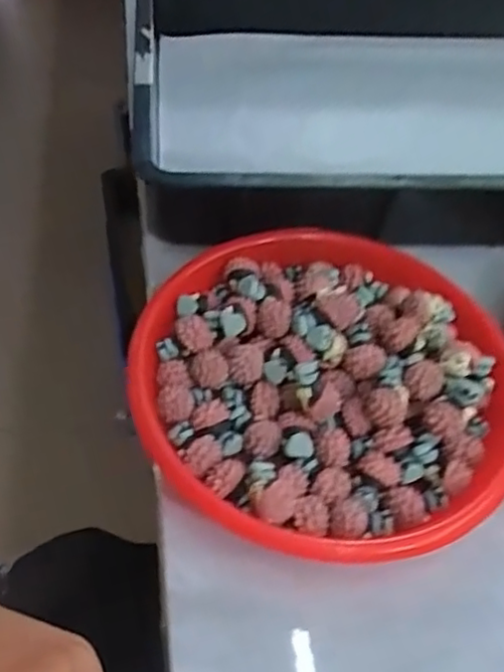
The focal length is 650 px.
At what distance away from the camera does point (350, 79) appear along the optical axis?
531mm

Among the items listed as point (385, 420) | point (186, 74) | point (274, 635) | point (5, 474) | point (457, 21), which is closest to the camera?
point (274, 635)

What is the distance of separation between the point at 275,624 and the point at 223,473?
2.79 inches

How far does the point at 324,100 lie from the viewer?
1.700ft

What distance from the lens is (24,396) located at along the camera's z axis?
123.3 cm

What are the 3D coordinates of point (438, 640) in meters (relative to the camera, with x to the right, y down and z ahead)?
(0.081, 0.135, 0.284)

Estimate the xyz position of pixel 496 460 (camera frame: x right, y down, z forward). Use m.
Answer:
(0.114, 0.061, 0.318)

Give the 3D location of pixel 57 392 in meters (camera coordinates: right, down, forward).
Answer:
(-0.375, 0.111, 1.193)

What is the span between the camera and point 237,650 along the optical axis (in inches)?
10.68

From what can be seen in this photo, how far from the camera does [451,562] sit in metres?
0.306

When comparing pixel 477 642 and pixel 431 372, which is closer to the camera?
pixel 477 642

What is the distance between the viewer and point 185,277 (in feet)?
1.196

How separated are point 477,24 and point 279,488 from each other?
0.472m

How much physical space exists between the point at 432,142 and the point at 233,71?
0.161m

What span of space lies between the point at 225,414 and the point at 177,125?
0.260 m

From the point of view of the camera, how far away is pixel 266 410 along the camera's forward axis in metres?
0.329

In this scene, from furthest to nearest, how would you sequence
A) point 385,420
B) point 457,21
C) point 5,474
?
point 5,474 → point 457,21 → point 385,420

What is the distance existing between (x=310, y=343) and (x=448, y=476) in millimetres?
92

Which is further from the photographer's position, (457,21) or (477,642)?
(457,21)

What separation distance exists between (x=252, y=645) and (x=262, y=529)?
1.99 inches

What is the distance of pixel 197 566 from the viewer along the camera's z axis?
0.291 metres

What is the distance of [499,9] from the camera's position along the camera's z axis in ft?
1.893

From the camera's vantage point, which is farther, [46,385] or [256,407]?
[46,385]
